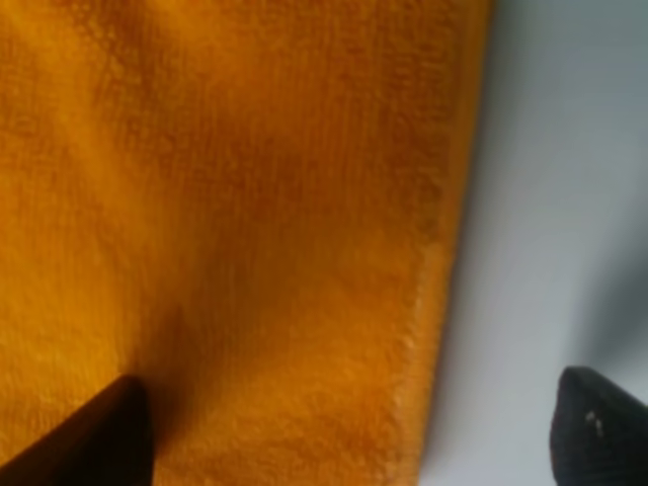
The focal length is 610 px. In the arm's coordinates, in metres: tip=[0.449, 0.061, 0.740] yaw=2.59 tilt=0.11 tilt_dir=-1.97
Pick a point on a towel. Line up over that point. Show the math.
Towel: at (233, 176)
Spot straight below the gripper: (345, 396)
Gap right in the image ≈ -0.019 m
Gap up in the image ≈ 0.047 m
Image right, in the arm's axes = (cos(yaw), sin(yaw)) = (cos(2.59), sin(2.59)) = (-0.852, 0.524)
Image up, in the arm's axes = (-sin(yaw), cos(yaw)) = (-0.524, -0.852)
Move = gap right × image right + gap up × image up = -0.019 × (-0.852, 0.524) + 0.047 × (-0.524, -0.852) = (-0.008, -0.050) m
Goal = tip + move = (0.449, 0.061) + (-0.008, -0.050) = (0.441, 0.011) m
Distance to move = √((-0.008)² + (-0.050)²) = 0.051 m
Lined up to begin with (within 0.02 m)? 0.051 ≥ 0.02, so no
